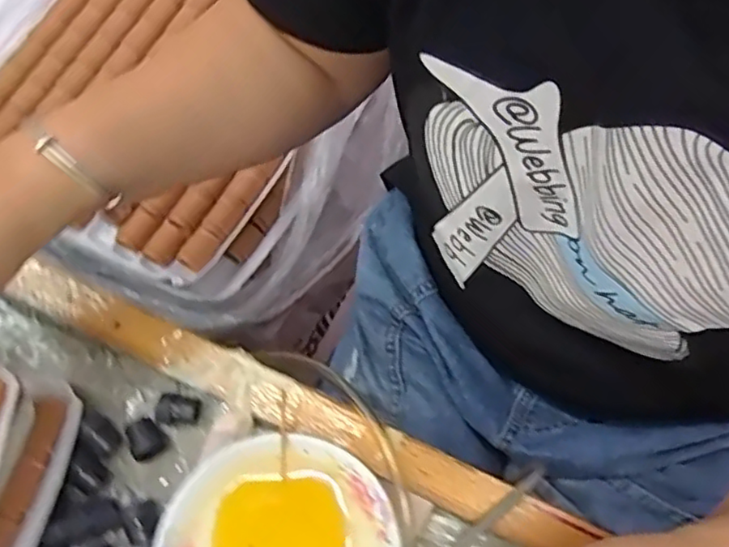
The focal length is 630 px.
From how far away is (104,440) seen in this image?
400 mm

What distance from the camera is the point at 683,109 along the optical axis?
200 millimetres

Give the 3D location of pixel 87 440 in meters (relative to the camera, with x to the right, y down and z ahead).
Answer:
(-0.166, 0.102, 0.396)

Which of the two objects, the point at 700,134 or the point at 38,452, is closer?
the point at 700,134

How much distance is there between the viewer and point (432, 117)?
270mm

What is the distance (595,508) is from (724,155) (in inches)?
12.54

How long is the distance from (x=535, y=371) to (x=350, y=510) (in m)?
0.212

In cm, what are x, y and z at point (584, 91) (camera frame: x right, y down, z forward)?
(8.0, -6.6, 22.5)

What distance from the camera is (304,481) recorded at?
0.372 metres

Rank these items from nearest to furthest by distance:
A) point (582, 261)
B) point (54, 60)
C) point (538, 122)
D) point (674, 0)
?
point (674, 0) → point (538, 122) → point (582, 261) → point (54, 60)

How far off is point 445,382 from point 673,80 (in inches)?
12.29

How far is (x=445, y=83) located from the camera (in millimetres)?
254

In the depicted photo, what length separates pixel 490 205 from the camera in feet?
0.956

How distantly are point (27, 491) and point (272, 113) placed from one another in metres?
0.258

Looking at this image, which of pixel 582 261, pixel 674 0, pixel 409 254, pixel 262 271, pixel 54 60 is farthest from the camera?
pixel 54 60

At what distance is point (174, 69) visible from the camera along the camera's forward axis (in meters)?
0.369

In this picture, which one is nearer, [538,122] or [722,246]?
[722,246]

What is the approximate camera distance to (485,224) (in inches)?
11.86

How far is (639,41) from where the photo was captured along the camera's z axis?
198mm

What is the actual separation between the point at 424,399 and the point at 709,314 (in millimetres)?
246

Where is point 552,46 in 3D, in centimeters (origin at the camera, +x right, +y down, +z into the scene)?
(6.6, -7.9, 21.9)

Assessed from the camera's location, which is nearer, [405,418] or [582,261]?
[582,261]
